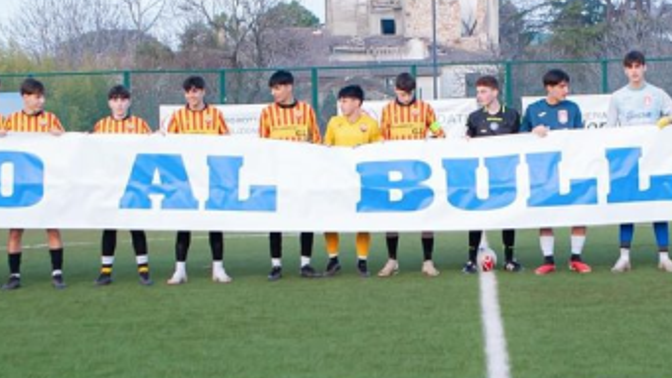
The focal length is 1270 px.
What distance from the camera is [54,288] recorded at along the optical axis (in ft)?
38.6

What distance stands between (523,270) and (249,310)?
122 inches

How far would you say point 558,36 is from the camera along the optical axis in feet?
173

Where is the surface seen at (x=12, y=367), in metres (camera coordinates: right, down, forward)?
(-1.95, 1.08, 8.08)

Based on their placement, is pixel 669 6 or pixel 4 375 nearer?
pixel 4 375

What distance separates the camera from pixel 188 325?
9.38 meters

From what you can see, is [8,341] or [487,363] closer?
[487,363]

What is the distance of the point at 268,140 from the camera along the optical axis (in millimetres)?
11861

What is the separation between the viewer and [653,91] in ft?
39.7

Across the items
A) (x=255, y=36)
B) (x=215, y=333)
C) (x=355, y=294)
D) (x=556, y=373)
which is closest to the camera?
(x=556, y=373)

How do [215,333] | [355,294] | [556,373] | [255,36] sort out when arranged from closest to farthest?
[556,373] → [215,333] → [355,294] → [255,36]

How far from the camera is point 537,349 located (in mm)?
7924

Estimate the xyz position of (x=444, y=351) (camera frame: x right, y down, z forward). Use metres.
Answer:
(0.68, 1.01, 7.99)

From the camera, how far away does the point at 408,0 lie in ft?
239

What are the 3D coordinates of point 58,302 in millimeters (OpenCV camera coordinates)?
(-2278, 927, 10885)

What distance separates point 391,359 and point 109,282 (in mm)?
4854

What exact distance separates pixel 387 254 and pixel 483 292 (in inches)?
110

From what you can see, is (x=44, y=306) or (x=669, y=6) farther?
(x=669, y=6)

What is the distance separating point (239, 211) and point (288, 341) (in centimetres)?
343

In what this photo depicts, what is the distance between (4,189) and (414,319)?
15.0 ft

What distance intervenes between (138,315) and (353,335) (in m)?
2.06

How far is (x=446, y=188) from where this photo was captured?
459 inches

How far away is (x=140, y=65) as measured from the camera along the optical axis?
147ft
